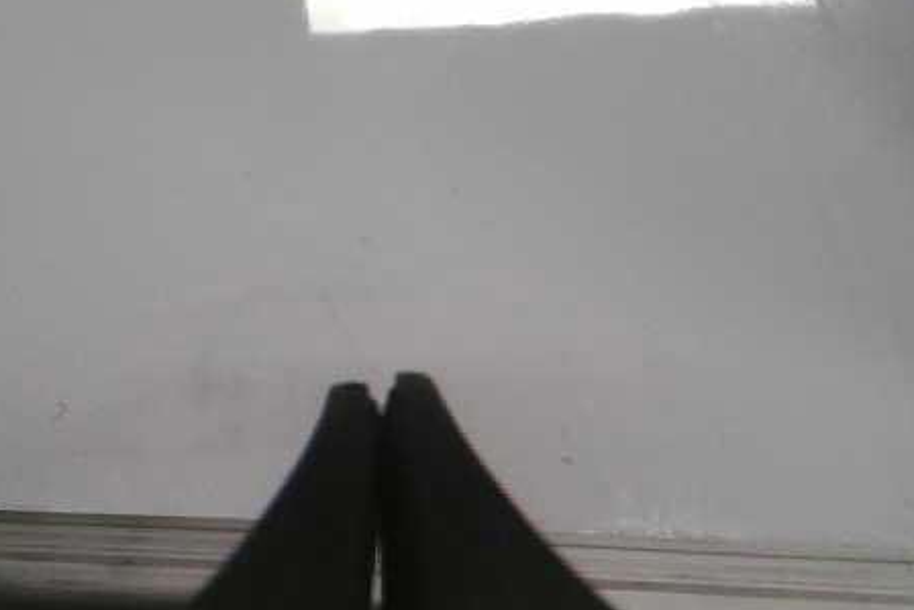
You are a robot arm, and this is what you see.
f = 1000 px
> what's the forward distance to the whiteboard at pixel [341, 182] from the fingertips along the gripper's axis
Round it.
16 cm or so.
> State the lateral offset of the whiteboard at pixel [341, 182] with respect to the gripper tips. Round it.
1 cm left.
